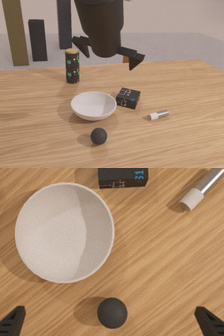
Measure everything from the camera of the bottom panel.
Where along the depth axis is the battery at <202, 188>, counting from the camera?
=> Maybe 32.3 cm.
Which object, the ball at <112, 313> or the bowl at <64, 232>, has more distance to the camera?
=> Farther: the bowl
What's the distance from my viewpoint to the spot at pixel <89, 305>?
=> It's roughly 33.5 cm from the lens.
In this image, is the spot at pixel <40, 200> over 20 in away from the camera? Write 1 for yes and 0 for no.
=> 0
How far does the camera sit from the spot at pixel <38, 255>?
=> I'd say 32.6 cm.
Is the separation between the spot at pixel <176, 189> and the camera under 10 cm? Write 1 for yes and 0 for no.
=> 0
